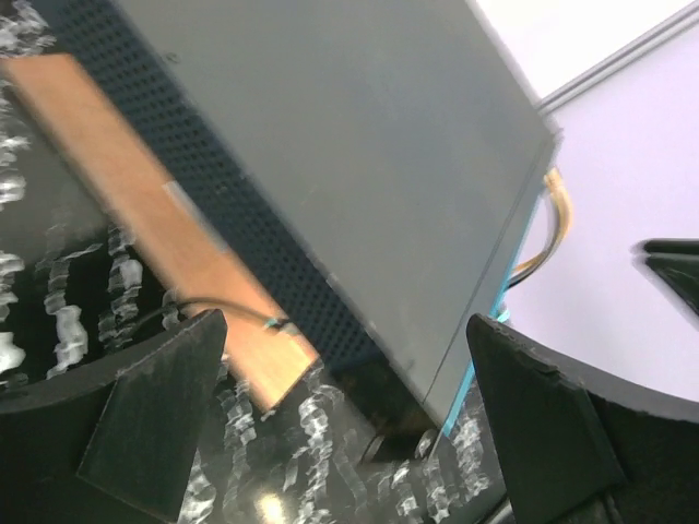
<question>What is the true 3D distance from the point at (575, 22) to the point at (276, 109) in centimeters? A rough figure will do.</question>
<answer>As the crow flies, the point at (575, 22) to the point at (276, 109) is 92 cm.</answer>
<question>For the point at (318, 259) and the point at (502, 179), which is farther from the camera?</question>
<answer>Of the two, the point at (318, 259) and the point at (502, 179), the farther is the point at (502, 179).</answer>
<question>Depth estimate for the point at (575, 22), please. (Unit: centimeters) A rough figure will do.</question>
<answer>The scene depth at the point at (575, 22) is 85 cm.</answer>
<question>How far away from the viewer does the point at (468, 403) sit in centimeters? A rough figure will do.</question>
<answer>The photo places the point at (468, 403) at a depth of 74 cm.</answer>
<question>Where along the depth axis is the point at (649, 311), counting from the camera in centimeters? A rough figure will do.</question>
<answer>Seen from the camera, the point at (649, 311) lies at a depth of 81 cm.</answer>
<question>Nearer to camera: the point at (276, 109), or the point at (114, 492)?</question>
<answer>For the point at (276, 109) versus the point at (114, 492), closer to the camera is the point at (114, 492).</answer>
